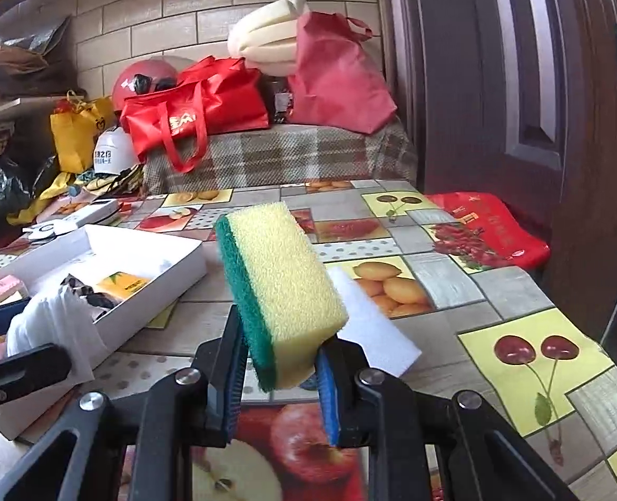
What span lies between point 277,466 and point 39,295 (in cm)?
15.6

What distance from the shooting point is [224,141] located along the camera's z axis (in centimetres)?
78.1

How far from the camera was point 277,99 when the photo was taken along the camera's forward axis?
90.4 centimetres

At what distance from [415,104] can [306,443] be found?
843 millimetres

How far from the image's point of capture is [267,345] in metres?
0.086

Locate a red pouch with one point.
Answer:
(489,238)

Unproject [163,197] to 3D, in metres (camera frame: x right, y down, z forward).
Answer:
(-0.334, -0.121, 0.690)

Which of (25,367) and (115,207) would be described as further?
(115,207)

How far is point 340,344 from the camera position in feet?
0.312

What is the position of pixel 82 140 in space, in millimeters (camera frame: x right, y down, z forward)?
(-735, -353, 832)

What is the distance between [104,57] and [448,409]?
142.0 centimetres

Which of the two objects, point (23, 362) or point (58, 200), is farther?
point (58, 200)

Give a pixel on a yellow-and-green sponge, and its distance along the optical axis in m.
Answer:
[278,291], 0.095 m

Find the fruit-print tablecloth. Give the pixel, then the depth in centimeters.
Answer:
[520, 349], 22.5 centimeters

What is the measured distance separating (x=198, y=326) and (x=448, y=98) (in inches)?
30.93

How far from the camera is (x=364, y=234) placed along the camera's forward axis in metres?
0.457

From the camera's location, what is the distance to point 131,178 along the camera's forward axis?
86.0 cm

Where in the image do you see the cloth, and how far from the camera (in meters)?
(57, 322), 0.108 meters

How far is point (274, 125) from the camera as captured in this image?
85.9 centimetres

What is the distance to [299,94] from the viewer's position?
0.753 metres

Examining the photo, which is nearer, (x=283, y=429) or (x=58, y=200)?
(x=283, y=429)
